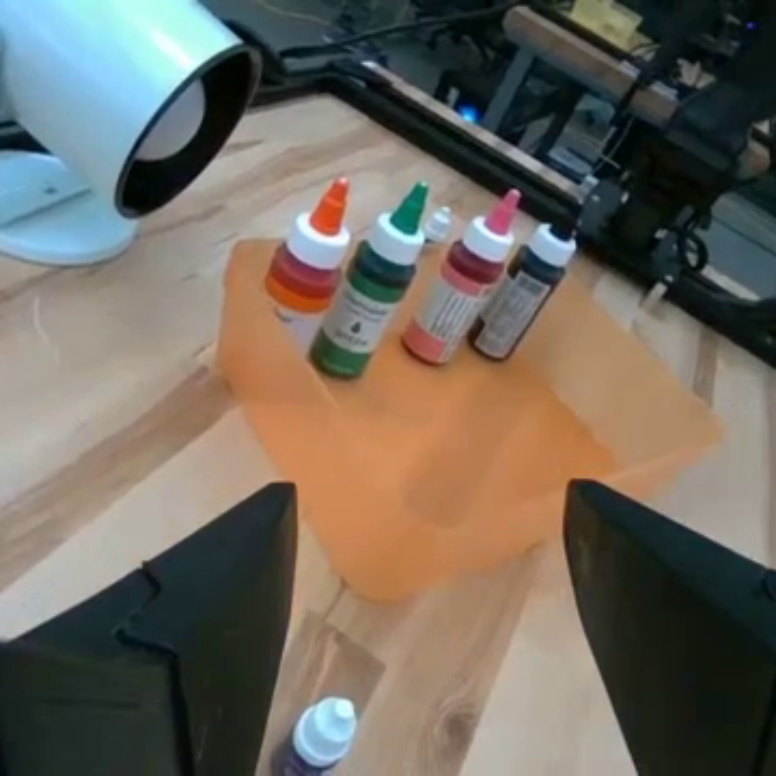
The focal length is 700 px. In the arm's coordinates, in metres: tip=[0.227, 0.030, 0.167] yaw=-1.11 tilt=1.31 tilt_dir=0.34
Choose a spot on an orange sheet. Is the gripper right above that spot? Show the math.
Orange sheet: at (477, 466)
Going straight down, the gripper lands: below the image
Offset right in the image ~ 0.126 m
Offset up in the image ~ 0.227 m
Image right, in the arm's axes = (cos(yaw), sin(yaw)) = (cos(-1.11), sin(-1.11)) = (0.445, -0.896)
Image up, in the arm's axes = (-sin(yaw), cos(yaw)) = (0.896, 0.445)
Move = offset right * image right + offset up * image up = 0.126 * (0.445, -0.896) + 0.227 * (0.896, 0.445) = (0.259, -0.012) m
Goal = tip + move = (0.227, 0.030) + (0.259, -0.012) = (0.486, 0.018) m
Length of the move = sqrt(0.259**2 + (-0.012)**2) = 0.259 m
Lined up (within 0.02 m)? 0.259 >= 0.02, so no
